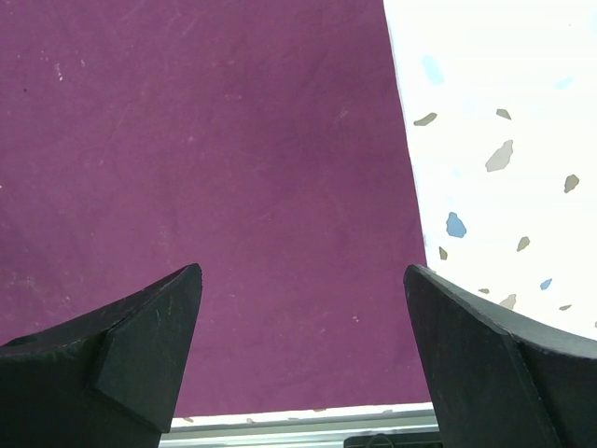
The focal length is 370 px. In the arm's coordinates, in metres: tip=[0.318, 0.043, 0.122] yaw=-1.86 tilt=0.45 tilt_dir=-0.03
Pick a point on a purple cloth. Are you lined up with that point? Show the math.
Purple cloth: at (220, 134)
Where the gripper would land: (324, 186)
Gap right in the image ≈ -0.069 m
Gap up in the image ≈ 0.034 m
Image right, in the arm's axes = (cos(yaw), sin(yaw)) = (cos(-1.86), sin(-1.86)) = (-0.285, -0.958)
Image up, in the arm's axes = (-sin(yaw), cos(yaw)) = (0.958, -0.285)
Move = gap right * image right + gap up * image up = -0.069 * (-0.285, -0.958) + 0.034 * (0.958, -0.285) = (0.052, 0.056) m
Goal = tip + move = (0.318, 0.043) + (0.052, 0.056) = (0.370, 0.099) m
Length of the move = sqrt(0.052^2 + 0.056^2) = 0.076 m
Lined up (within 0.02 m)? 0.076 >= 0.02, so no
